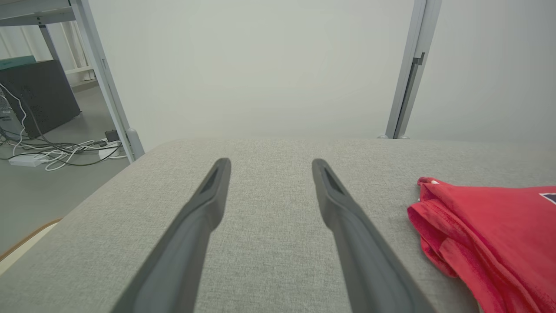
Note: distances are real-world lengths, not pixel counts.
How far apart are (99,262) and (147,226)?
5.5 centimetres

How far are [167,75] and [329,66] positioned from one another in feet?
1.824

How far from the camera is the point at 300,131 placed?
2.556ft

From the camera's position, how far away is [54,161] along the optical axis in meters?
1.202

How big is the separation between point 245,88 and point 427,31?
1.840 ft

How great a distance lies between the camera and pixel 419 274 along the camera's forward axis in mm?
189

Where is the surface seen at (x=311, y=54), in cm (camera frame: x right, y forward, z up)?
(10.3, 65.2, 29.1)

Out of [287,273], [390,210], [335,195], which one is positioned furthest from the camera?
[390,210]

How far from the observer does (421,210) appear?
0.213 meters

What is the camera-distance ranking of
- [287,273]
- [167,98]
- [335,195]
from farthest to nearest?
[167,98], [287,273], [335,195]

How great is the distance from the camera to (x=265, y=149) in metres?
0.419

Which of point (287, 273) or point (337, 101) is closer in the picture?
point (287, 273)

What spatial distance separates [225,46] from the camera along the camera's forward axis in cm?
67.5

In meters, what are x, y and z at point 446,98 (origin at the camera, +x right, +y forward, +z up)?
(0.531, 0.663, 0.164)

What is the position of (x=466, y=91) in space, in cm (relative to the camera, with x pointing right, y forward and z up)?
(58.2, 64.4, 18.1)

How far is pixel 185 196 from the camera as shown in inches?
11.72

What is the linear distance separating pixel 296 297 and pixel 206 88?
2.353 ft

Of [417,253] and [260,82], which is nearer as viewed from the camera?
[417,253]

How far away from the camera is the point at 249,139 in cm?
46.6

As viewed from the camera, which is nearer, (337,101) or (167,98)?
(337,101)

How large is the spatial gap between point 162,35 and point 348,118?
0.672 metres

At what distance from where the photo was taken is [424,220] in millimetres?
213

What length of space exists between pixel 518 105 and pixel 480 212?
738 millimetres
